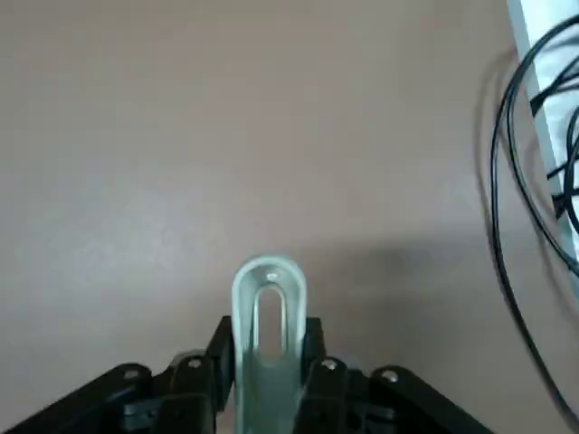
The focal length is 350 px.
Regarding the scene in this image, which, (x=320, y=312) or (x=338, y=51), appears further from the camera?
(x=338, y=51)

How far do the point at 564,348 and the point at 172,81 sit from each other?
44.5cm

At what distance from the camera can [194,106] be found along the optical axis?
329 millimetres

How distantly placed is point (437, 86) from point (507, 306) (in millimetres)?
222

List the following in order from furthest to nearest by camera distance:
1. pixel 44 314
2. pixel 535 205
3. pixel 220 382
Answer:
1. pixel 535 205
2. pixel 44 314
3. pixel 220 382

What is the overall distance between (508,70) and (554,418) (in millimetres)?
334

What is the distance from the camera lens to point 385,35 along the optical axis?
0.346 m

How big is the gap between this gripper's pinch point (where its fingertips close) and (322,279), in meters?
0.168

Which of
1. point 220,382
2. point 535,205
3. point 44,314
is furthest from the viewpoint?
point 535,205

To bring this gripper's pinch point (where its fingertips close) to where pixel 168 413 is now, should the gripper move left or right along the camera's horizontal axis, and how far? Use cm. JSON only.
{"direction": "left", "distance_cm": 2.0}

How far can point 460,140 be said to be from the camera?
340mm

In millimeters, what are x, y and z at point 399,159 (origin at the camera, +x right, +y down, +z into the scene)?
(103, -60, 335)

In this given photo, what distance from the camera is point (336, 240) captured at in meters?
0.324

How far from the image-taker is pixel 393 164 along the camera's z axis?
334 mm

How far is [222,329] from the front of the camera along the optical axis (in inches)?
5.33

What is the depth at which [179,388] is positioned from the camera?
9.4 cm

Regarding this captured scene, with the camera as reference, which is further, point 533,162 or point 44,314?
point 533,162

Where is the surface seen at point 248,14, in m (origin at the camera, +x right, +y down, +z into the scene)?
(-0.042, -0.203, 0.340)

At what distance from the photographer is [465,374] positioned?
12.55 inches

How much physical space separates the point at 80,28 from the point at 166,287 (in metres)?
0.258

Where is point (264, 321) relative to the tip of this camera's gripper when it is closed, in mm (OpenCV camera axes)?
(-15, 38, 156)

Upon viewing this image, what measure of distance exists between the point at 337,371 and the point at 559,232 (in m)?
0.341

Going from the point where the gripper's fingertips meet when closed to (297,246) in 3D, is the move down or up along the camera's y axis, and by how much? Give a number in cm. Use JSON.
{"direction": "up", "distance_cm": 2.8}

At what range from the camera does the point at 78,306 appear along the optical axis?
306 mm

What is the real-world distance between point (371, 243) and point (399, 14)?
0.233 meters

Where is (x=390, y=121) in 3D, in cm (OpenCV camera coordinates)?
(9.6, -9.7, 33.8)
